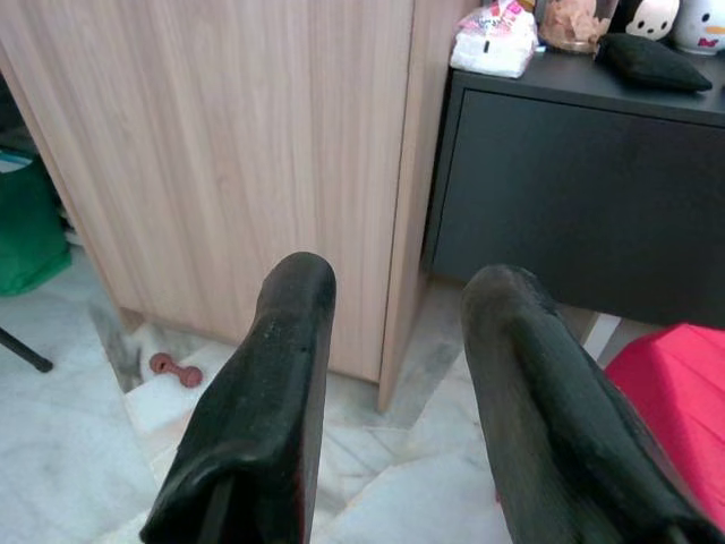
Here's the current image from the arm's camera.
Prompt: how far away is the spot at pixel (x=340, y=498) from the camera in this shot
In mm, please. Number only.
Response: 706

Prompt: What distance is the wooden cabinet near (x=228, y=146) from the camera at (mm)? Number only.
Response: 567

Prompt: What's the depth to the small red dumbbell-shaped toy near (x=177, y=366) (mm)? Number only.
Response: 846

